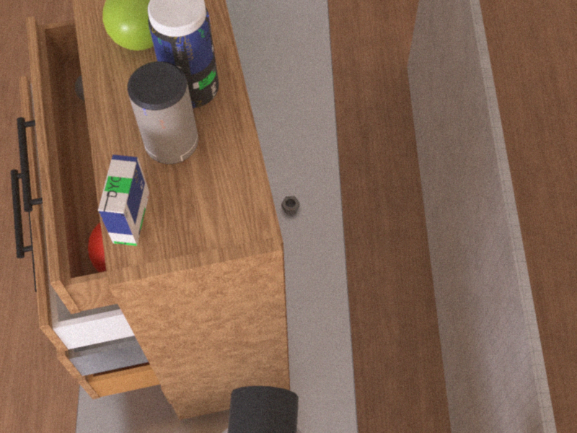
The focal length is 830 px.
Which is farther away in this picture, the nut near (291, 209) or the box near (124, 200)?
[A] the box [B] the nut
B
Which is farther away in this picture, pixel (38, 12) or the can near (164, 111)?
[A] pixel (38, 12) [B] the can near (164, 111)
A
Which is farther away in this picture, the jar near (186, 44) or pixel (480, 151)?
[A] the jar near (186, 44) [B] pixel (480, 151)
B
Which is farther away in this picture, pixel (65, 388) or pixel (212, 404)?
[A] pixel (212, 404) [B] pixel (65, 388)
B
